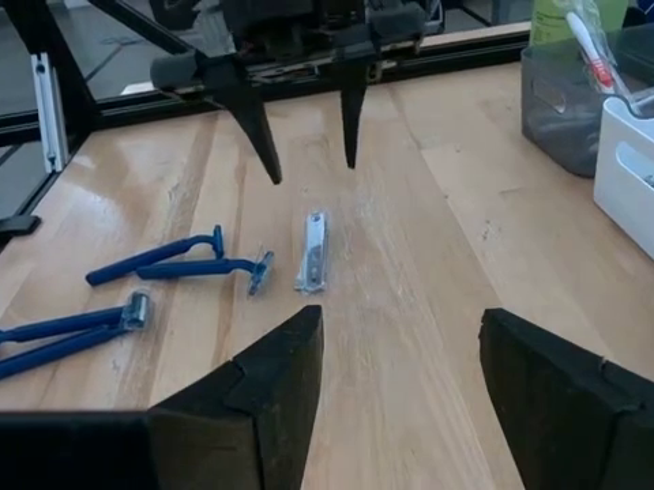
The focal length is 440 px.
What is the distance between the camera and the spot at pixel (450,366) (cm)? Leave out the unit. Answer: 26.3
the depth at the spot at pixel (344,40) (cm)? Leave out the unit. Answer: 27.9
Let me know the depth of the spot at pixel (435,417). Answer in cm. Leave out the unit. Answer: 24.1
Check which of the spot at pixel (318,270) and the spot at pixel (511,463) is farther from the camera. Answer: spot at pixel (318,270)
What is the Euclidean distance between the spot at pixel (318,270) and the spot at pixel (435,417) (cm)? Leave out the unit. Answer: 14.3
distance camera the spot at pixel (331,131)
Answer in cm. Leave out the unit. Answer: 53.7
